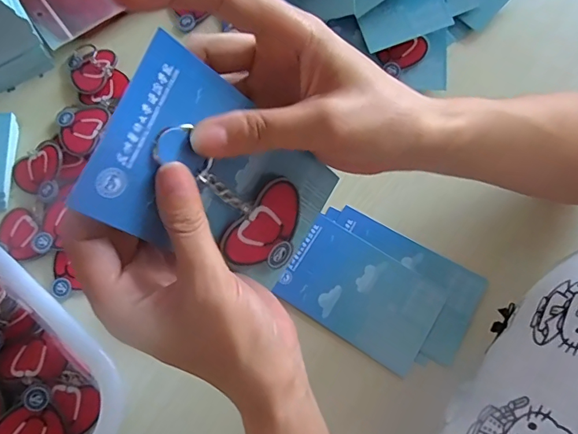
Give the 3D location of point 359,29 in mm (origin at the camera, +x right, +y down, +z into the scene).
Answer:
(68, -180, 430)

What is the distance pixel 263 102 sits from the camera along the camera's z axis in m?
0.225

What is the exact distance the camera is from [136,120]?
17.7 cm

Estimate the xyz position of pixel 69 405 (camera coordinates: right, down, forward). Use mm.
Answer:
(-163, 140, 328)

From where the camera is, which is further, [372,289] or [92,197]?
[372,289]

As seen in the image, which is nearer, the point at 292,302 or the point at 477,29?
the point at 292,302

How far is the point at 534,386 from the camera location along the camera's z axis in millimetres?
244

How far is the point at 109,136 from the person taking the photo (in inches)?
6.73

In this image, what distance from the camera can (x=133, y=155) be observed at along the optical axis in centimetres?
17.8

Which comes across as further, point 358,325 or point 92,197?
point 358,325

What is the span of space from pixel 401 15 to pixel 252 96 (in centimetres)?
26.9

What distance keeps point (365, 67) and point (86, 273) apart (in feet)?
0.502

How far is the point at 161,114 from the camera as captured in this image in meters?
0.185

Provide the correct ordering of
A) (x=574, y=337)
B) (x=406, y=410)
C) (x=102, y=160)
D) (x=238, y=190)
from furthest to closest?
(x=406, y=410) → (x=574, y=337) → (x=238, y=190) → (x=102, y=160)

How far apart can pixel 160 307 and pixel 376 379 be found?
0.228 meters

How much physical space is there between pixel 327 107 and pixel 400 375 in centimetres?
25.1

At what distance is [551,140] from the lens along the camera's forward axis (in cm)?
28.5

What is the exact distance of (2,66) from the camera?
421 millimetres

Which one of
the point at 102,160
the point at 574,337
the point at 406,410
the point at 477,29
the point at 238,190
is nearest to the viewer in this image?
the point at 102,160

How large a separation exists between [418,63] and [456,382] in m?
0.287

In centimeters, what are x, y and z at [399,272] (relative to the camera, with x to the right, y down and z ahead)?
(9.4, 4.8, 38.3)

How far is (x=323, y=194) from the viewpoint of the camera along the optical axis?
0.863 feet

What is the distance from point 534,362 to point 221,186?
20.0 centimetres
